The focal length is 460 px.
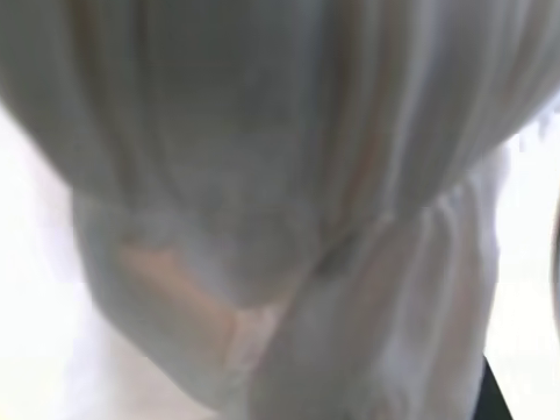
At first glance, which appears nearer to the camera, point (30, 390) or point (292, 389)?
point (292, 389)

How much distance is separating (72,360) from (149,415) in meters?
0.037

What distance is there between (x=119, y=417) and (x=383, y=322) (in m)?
0.137

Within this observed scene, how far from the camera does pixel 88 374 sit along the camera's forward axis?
16.0 centimetres

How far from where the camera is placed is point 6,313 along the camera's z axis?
5.74 inches

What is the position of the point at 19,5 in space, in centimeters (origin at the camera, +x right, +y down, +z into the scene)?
(-6.3, -5.0, 10.9)

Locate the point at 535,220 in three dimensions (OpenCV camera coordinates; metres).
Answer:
(0.167, 0.007, 0.294)

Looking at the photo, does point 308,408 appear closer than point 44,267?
Yes

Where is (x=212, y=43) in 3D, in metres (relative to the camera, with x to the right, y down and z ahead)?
(-0.015, -0.038, 0.103)

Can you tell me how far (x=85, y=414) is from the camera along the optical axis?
0.161 m

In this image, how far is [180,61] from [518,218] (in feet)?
0.828

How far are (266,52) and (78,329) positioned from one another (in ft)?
0.374

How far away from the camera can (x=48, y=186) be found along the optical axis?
0.485 ft

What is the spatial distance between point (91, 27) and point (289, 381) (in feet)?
0.304

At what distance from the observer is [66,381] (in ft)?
0.515

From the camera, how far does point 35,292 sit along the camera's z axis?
14.9cm

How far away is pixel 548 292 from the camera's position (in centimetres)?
30.9

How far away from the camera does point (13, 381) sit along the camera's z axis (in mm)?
149

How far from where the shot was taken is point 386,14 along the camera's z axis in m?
0.105

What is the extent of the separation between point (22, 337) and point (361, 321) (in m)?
0.127
